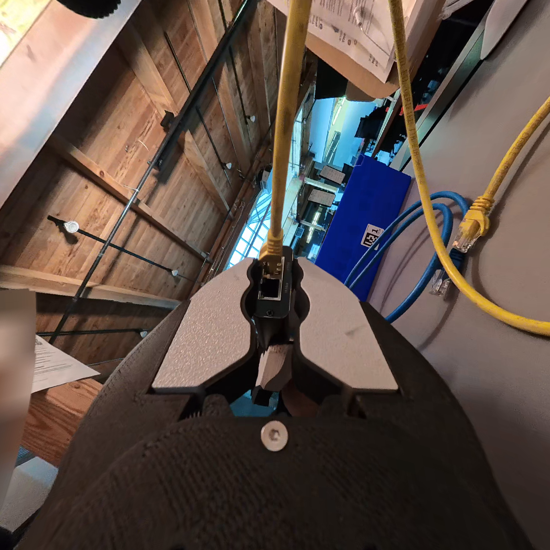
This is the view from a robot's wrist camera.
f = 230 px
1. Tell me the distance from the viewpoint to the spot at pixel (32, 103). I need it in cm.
Maybe 128.6 centimetres.
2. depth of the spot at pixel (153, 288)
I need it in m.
Close to 4.422 metres.
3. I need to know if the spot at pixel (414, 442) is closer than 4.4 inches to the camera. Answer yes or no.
Yes
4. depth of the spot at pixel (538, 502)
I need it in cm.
Its depth is about 8.0 centimetres.
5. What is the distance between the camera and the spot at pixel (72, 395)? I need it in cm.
Roughly 77.3 centimetres.
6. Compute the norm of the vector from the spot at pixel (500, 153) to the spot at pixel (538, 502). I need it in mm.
About 223 millimetres.
